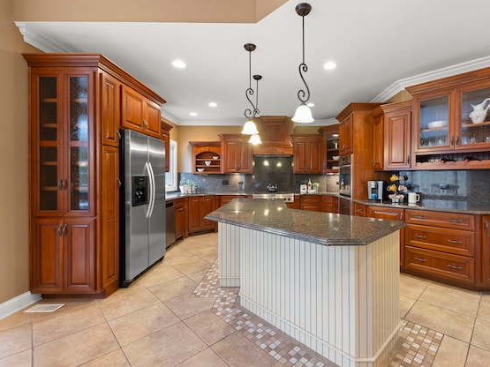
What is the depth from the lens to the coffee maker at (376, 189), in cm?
381.6
